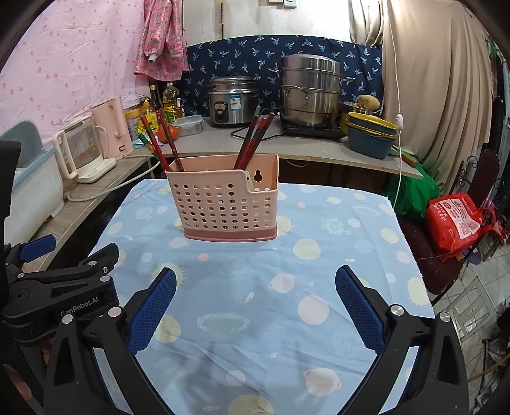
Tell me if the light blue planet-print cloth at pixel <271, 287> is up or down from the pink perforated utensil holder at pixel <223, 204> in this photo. Down.
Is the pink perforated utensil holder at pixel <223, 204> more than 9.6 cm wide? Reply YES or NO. YES.
